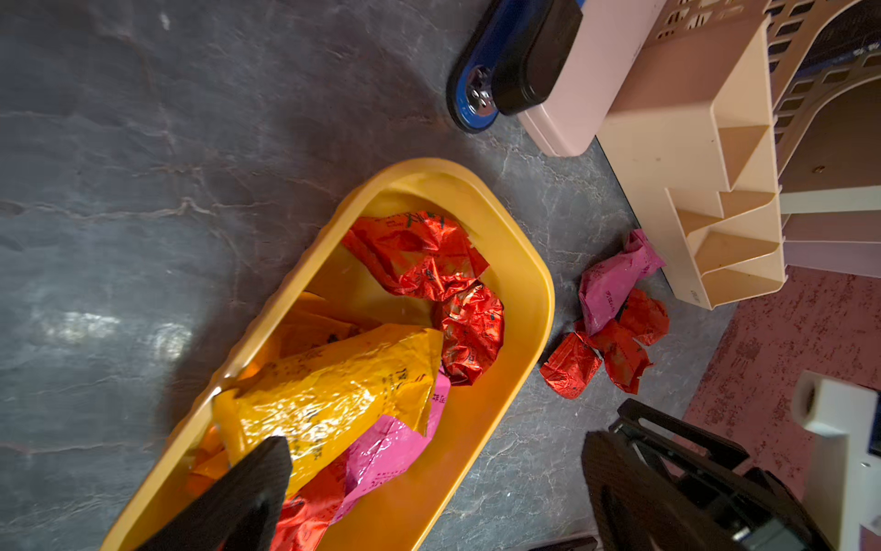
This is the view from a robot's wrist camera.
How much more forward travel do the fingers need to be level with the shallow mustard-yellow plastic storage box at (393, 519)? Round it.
~6 centimeters
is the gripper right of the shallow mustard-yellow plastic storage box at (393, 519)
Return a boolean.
true
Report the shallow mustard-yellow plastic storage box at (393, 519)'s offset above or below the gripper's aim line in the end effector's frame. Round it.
16 centimeters down
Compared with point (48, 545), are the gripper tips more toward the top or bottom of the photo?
top
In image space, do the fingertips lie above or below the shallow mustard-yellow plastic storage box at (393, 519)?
above
